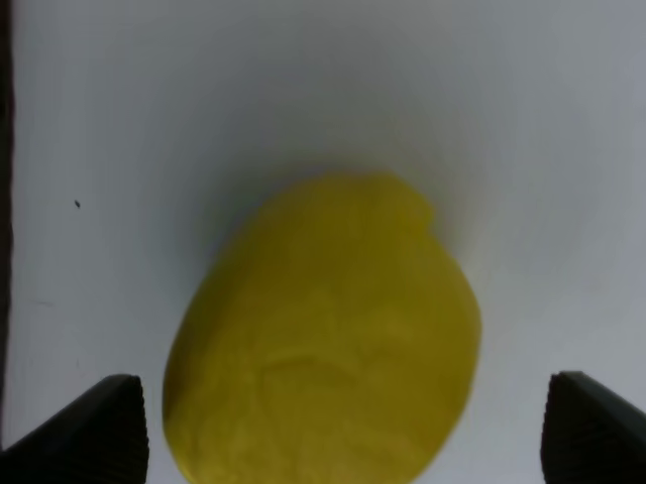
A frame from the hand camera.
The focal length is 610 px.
Prompt: What lateral correction lines the TCP up with the yellow lemon seen at (323,334)?
Response: Left 0.4 cm

Prompt: Looking at the wrist camera feed, what's the up/down separation between the yellow lemon seen at (323,334) and the gripper's pointing line?
Response: Up 1.2 cm

